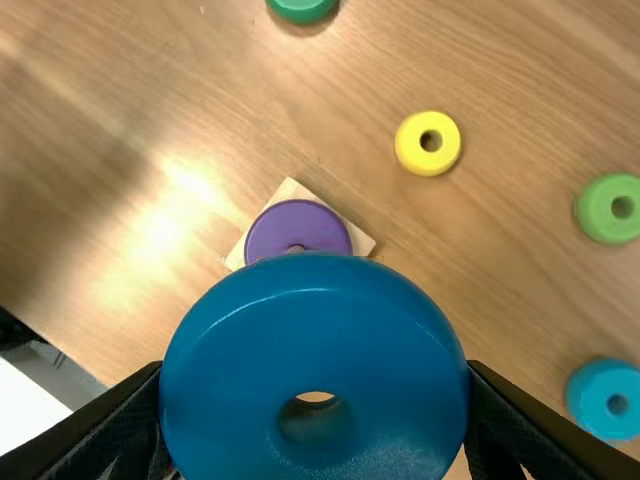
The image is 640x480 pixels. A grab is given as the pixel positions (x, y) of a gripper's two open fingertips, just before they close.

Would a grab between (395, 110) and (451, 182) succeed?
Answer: Yes

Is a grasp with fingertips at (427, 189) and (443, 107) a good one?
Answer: Yes

